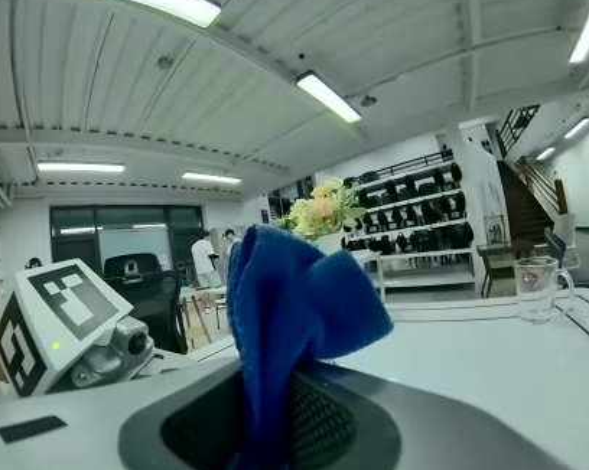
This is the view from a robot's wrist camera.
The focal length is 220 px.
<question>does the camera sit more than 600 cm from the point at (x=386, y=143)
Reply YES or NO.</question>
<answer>NO</answer>
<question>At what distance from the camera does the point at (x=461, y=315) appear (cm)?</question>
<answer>37 cm</answer>
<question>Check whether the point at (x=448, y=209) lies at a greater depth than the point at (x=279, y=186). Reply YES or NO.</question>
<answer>NO</answer>
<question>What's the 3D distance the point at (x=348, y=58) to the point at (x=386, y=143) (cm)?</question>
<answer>199 cm</answer>
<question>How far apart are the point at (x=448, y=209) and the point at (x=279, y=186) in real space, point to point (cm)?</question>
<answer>319 cm</answer>
